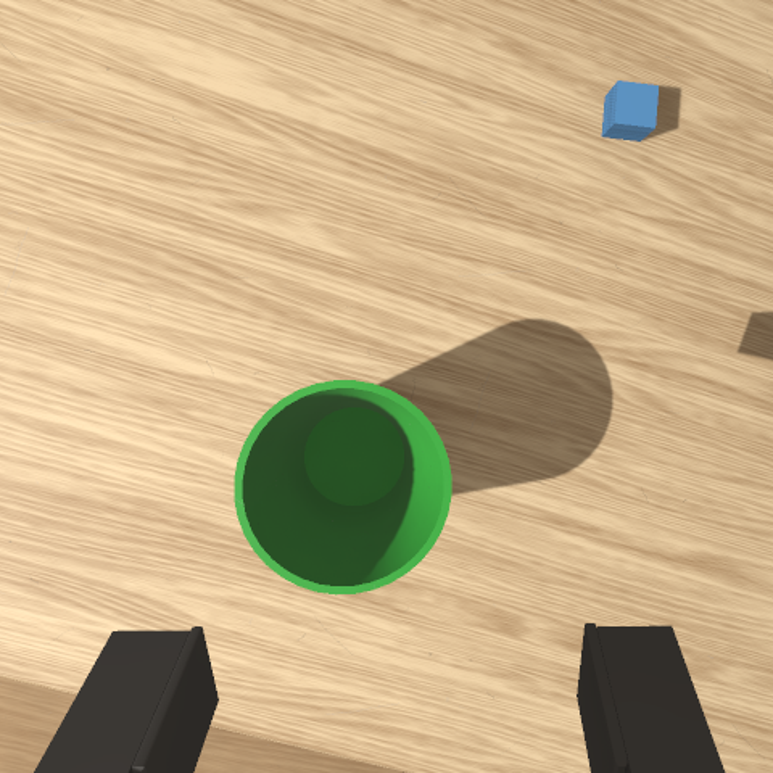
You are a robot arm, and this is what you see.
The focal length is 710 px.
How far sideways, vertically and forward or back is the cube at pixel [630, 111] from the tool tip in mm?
97 mm right, 59 mm up, 280 mm forward
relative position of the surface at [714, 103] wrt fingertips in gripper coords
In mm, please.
148 mm right, 60 mm up, 310 mm forward
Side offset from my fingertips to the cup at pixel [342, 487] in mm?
46 mm left
